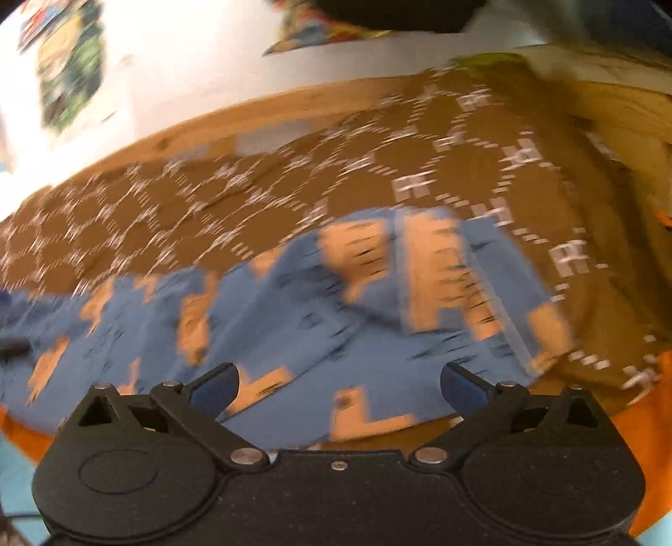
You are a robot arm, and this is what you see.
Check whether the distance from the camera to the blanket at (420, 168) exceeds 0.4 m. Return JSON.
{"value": false}

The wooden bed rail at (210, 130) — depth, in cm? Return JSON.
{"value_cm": 45.4}

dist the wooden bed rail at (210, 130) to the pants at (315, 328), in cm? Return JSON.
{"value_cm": 42.8}

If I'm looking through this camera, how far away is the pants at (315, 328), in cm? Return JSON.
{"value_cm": 21.8}

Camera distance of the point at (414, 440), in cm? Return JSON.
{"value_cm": 13.6}

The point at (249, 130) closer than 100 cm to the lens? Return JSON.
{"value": true}

